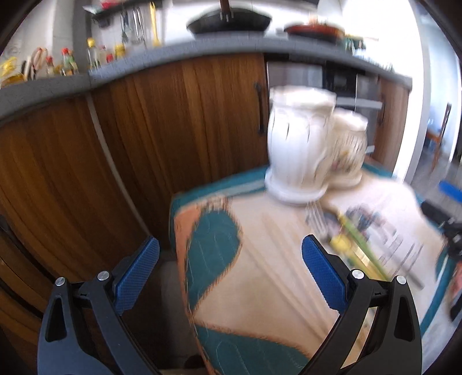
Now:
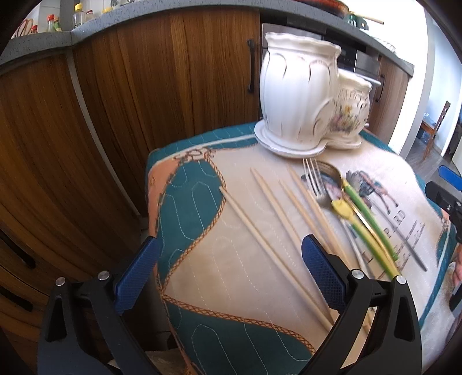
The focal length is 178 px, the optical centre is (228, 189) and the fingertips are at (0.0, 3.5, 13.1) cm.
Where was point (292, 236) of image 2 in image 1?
[297, 270]
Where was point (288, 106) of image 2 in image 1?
[291, 161]
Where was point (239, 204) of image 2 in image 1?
[253, 246]
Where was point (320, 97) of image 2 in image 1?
[318, 152]
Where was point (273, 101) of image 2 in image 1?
[279, 157]
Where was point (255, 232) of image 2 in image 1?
[267, 268]
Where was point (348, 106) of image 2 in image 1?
[345, 151]
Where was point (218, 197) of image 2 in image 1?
[236, 242]
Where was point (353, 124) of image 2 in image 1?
[351, 166]
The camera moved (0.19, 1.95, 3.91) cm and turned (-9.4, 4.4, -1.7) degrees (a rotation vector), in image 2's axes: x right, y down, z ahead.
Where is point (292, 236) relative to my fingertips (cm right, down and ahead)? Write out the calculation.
Same point in image 1: (297, 270)
Lens distortion: too large to triangulate
Depth ≈ 14.6 cm
Right of the camera ≈ 5.6 cm
Down from the camera ≈ 4.1 cm
Offset = (right, down, depth) − fingertips = (5.6, 4.1, 14.6) − (0.0, 3.5, 13.1) = (5.6, 0.6, 1.5) cm
Would closing now pinch that exact spot? no
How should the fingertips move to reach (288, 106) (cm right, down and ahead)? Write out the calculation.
Same point in image 1: (291, 161)
Lens distortion: too large to triangulate
Depth ≈ 15.9 cm
Right of the camera ≈ 6.0 cm
Down from the camera ≈ -8.4 cm
Offset = (right, down, depth) − fingertips = (6.0, -8.4, 15.9) − (0.0, 3.5, 13.1) = (6.0, -11.9, 2.8) cm
Would closing now pinch that exact spot? no
